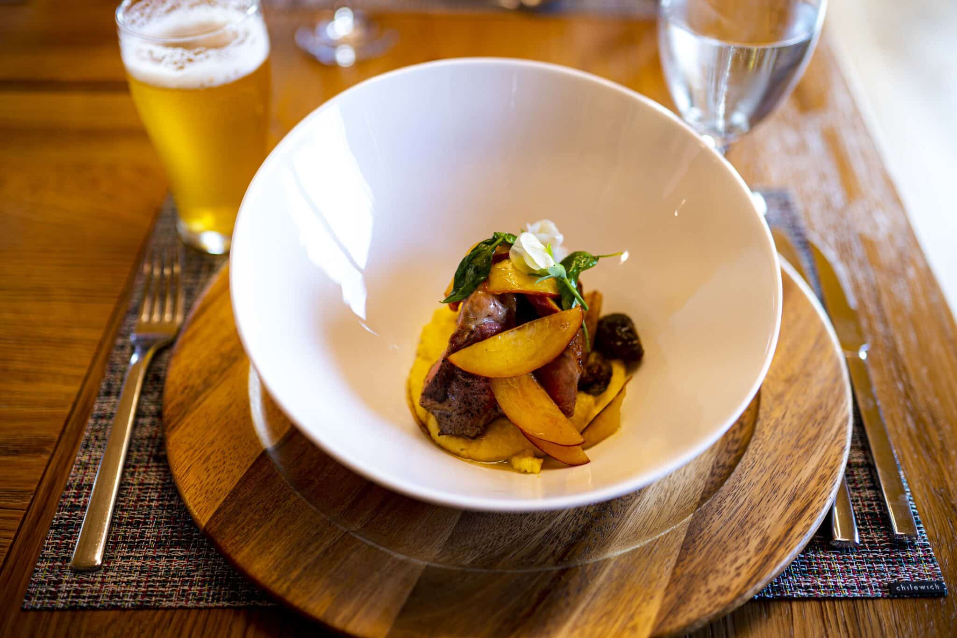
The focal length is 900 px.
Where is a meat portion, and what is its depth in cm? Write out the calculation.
Location: (461, 385)
Edge pixels: (448, 433), (488, 294)
Apparent span = √((488 - 448)² + (433 - 294)²) = 145 px
True span ≈ 7.4 cm
Depth = focal length × true span / apparent span = 900 × 7.4 / 145 = 45.9 cm
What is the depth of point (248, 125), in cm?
62.0
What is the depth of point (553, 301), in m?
0.475
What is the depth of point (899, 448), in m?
0.522
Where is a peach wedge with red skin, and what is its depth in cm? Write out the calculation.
Location: (521, 346)
Edge pixels: (461, 368), (581, 323)
Apparent span = √((581 - 461)² + (368 - 323)²) = 128 px
True span ≈ 6.5 cm
Depth = focal length × true span / apparent span = 900 × 6.5 / 128 = 45.7 cm
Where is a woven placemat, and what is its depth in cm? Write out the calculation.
Location: (204, 573)
Edge pixels: (63, 499), (921, 526)
Apparent span = √((921 - 63)² + (526 - 499)²) = 858 px
True span ≈ 43.7 cm
Depth = focal length × true span / apparent span = 900 × 43.7 / 858 = 45.8 cm
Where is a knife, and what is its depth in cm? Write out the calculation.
Location: (843, 495)
Edge pixels: (783, 231), (849, 546)
Apparent span = √((849 - 783)² + (546 - 231)²) = 322 px
True span ≈ 16.9 cm
Depth = focal length × true span / apparent span = 900 × 16.9 / 322 = 47.2 cm
